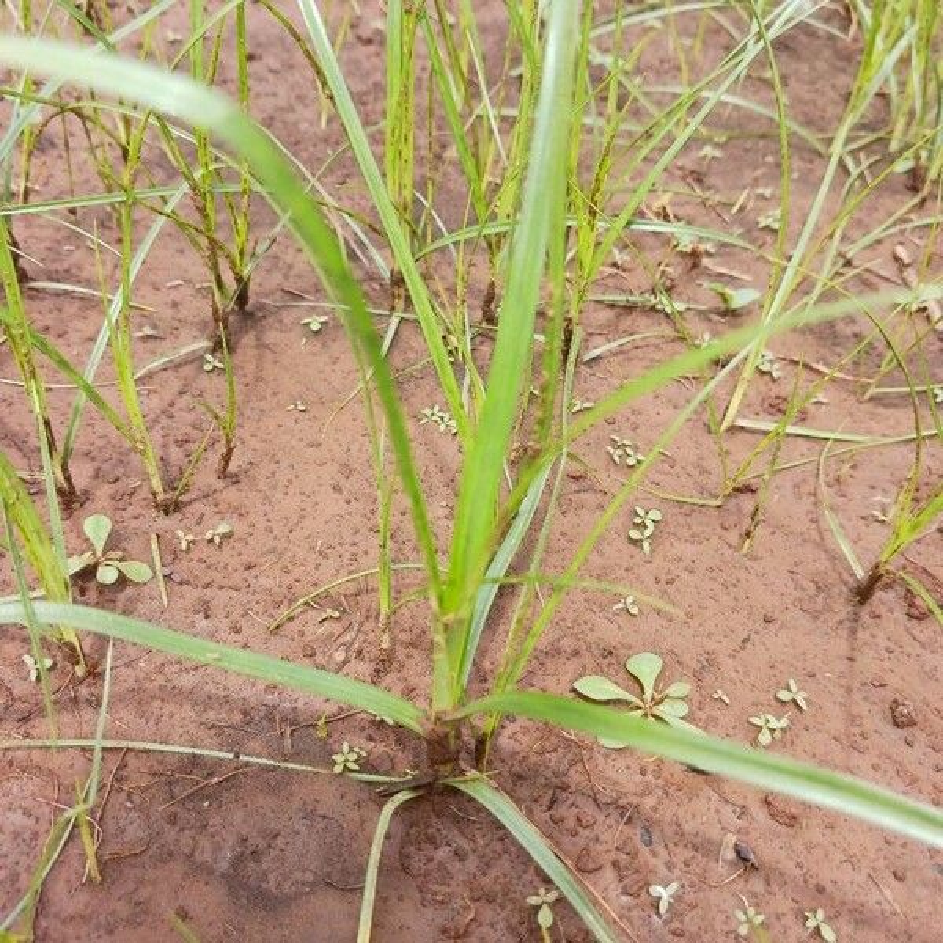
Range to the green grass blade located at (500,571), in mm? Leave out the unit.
270
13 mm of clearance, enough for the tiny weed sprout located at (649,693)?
nope
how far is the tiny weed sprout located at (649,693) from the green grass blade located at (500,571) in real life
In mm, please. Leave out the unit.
41
